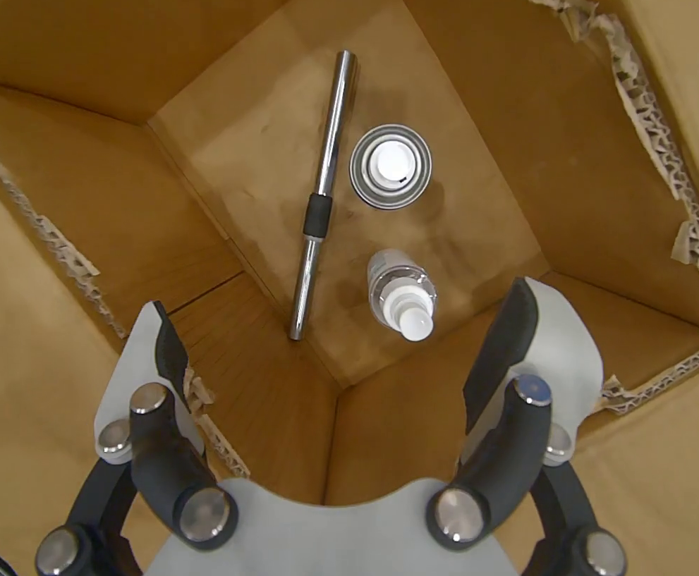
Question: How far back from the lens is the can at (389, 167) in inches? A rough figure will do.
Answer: 7 inches or so.

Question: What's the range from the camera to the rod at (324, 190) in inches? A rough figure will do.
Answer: Roughly 11 inches from the viewpoint.

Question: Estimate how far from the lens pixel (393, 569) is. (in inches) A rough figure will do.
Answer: The camera is 2 inches from pixel (393, 569).

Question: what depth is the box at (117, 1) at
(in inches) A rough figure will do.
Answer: 6 inches from the camera.

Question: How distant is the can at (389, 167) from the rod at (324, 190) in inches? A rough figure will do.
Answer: I'd say 4 inches.

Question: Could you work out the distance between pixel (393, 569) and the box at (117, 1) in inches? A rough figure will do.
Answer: It comes to 10 inches.

